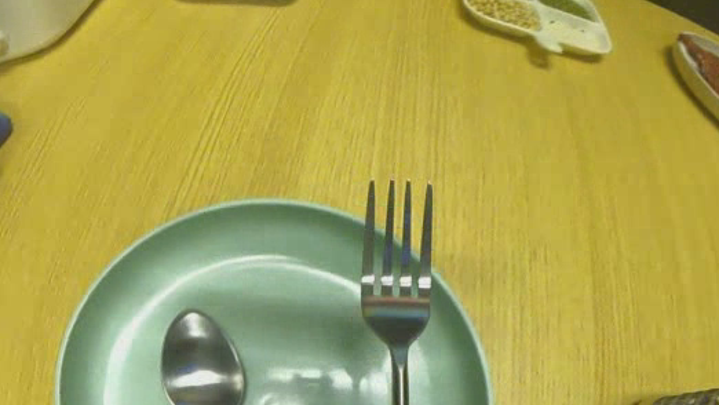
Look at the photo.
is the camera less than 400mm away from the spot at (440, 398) Yes
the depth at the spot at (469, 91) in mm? The spot at (469, 91) sits about 322mm away.
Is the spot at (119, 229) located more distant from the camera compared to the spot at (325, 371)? Yes
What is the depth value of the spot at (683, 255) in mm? It's about 261mm away.
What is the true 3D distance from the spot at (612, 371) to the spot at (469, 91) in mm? 245mm
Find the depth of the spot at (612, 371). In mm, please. Maybe 209mm.
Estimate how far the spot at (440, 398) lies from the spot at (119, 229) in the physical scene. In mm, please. About 201mm.
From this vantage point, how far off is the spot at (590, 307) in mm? Approximately 232mm.
